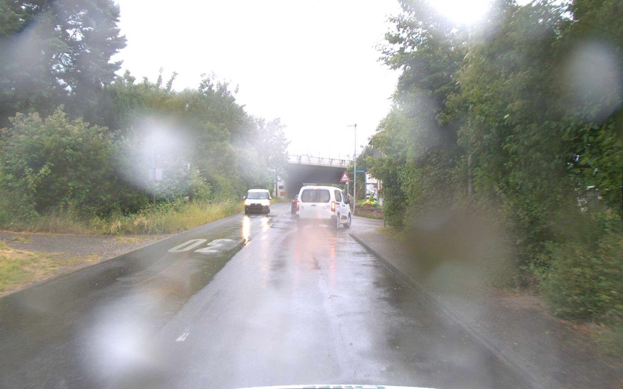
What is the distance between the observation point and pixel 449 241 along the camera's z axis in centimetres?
1108

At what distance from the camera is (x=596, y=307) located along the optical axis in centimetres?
570

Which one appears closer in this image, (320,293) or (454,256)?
(320,293)

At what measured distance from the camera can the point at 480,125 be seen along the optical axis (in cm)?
856

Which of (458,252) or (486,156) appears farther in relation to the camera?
(458,252)

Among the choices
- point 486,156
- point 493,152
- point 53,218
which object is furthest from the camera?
point 53,218

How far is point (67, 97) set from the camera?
82.4ft

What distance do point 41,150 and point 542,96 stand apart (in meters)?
15.8

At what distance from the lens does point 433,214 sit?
40.2ft

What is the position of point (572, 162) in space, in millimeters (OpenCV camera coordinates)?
(3422, -372, 7006)

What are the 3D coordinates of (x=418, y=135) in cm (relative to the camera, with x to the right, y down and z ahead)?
(251, -131, 1290)

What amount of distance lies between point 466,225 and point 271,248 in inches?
257

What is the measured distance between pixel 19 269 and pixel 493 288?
27.4 feet

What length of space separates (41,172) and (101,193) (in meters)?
2.00

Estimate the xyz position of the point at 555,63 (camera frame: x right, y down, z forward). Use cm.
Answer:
(302, -154, 662)

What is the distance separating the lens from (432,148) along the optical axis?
12638 mm

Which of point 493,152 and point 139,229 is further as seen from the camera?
point 139,229

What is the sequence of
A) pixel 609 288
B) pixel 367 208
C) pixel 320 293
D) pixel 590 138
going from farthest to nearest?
pixel 367 208
pixel 320 293
pixel 590 138
pixel 609 288

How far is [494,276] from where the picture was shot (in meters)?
7.82

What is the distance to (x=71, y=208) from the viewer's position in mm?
17474

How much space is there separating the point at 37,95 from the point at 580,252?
20.4 meters

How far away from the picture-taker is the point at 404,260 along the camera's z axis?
11079 millimetres

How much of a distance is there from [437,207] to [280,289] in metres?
5.26
